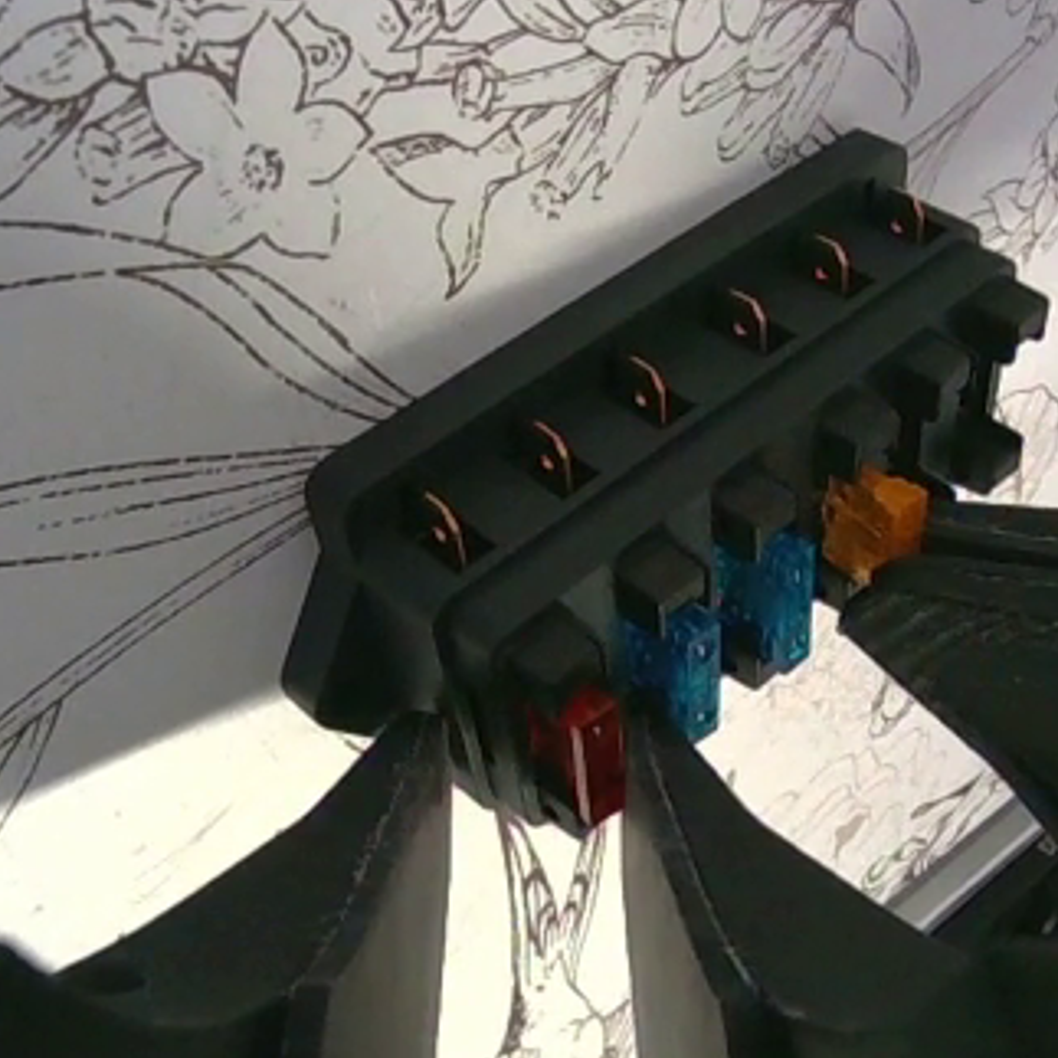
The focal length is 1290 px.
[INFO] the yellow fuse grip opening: 1 centimeter
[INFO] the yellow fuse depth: 15 centimeters
